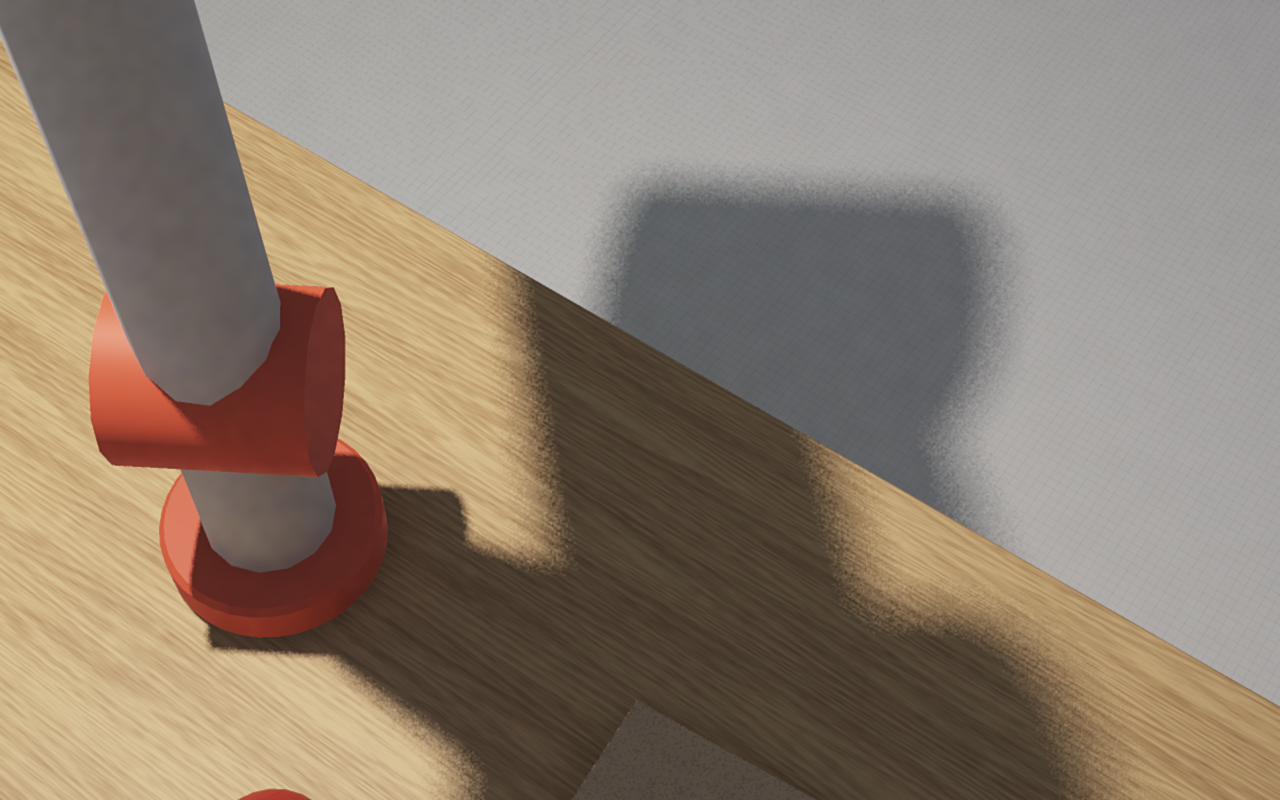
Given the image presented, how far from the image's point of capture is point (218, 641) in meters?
1.15

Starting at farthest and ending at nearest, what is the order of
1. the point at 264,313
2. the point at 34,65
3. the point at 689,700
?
the point at 689,700, the point at 264,313, the point at 34,65

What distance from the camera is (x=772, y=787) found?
106.8 centimetres

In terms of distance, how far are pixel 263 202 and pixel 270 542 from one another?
0.34m

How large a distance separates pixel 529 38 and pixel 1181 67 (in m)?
0.83

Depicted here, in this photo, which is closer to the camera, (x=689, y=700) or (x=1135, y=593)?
(x=689, y=700)

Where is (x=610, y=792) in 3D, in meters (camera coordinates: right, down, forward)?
(-0.017, 0.229, 1.066)

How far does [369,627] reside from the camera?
115.2 centimetres

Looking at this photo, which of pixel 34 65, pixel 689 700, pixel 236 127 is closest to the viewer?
pixel 34 65

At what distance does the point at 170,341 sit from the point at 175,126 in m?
0.15

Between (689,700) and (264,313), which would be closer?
(264,313)

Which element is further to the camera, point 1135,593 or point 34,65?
point 1135,593

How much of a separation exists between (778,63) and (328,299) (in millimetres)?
1390

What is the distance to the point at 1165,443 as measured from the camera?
199.4 centimetres

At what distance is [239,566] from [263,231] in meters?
0.30

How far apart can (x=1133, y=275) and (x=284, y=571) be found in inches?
50.95

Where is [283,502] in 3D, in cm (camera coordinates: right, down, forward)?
(-21.1, 6.1, 108.0)

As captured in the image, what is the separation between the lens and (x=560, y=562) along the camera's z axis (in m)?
1.18

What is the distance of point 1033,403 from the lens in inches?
79.67

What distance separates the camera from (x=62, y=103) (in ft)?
2.57

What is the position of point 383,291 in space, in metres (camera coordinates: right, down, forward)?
(-0.183, -0.077, 1.301)

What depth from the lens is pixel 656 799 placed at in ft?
3.49

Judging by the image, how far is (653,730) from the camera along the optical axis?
1.09 metres
